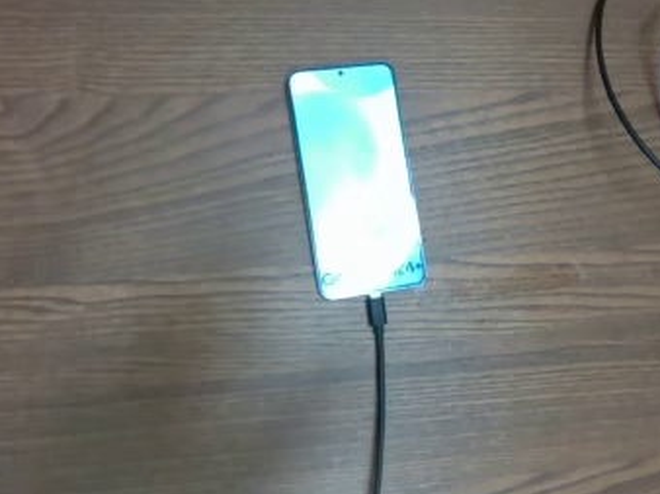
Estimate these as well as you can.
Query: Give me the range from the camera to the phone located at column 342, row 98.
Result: 437 millimetres
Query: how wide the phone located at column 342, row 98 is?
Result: 73 millimetres
